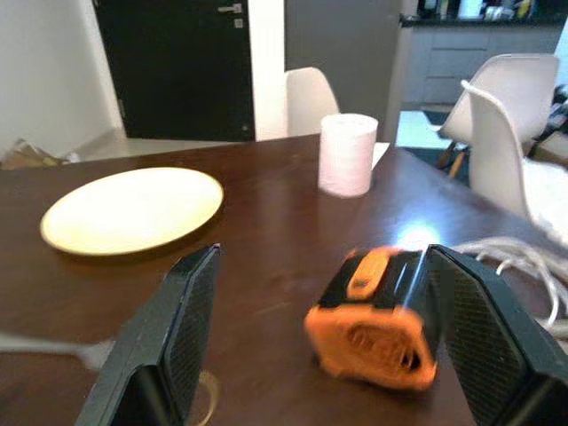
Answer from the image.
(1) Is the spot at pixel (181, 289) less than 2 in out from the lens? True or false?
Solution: False.
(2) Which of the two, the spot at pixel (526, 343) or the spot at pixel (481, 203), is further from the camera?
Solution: The spot at pixel (481, 203).
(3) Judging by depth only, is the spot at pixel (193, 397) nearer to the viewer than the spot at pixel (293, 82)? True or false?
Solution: True.
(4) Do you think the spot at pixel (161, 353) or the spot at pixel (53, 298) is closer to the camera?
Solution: The spot at pixel (161, 353).
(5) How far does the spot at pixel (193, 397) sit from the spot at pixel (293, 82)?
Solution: 46.1 in.
